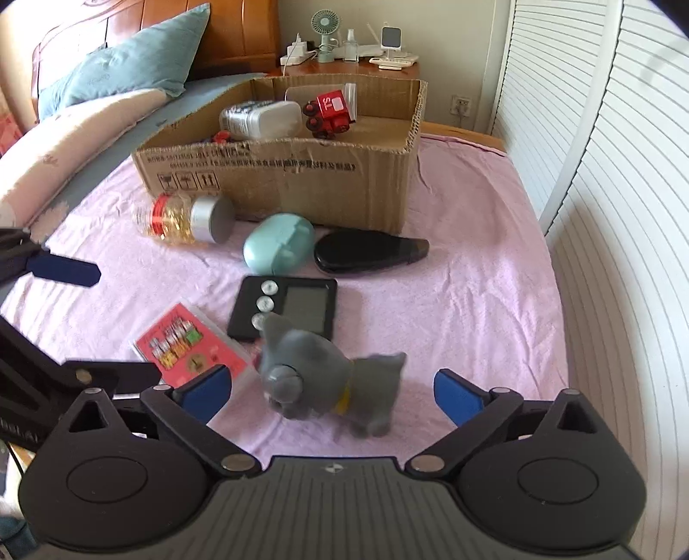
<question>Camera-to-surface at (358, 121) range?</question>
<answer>Around 38.0 cm</answer>
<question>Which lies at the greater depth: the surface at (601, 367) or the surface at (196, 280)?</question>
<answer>The surface at (601, 367)</answer>
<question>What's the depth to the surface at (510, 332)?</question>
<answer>Around 19.4 cm</answer>
